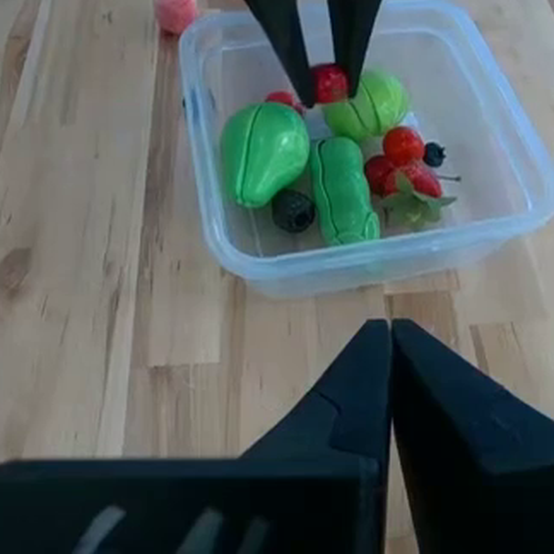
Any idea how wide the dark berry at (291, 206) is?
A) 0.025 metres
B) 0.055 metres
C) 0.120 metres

A

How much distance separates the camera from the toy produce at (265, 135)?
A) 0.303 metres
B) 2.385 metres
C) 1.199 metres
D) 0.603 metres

A

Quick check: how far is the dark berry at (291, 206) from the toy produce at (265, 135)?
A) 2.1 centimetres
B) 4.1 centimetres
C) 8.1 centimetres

B

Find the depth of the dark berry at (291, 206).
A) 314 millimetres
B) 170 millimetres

A

